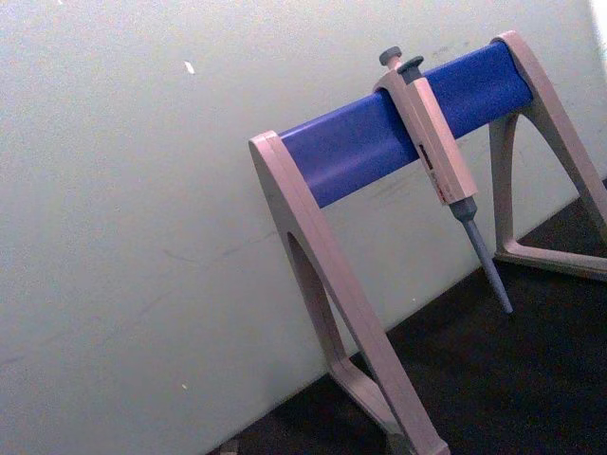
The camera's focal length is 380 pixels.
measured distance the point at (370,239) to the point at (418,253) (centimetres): 7.0
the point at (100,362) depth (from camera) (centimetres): 35.7
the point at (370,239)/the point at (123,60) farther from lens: point at (370,239)
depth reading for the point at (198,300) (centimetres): 37.9
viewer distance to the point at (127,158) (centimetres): 33.5
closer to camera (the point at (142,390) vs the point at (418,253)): point at (142,390)
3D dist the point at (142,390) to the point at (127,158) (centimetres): 23.1
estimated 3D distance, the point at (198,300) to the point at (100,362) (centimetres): 10.8
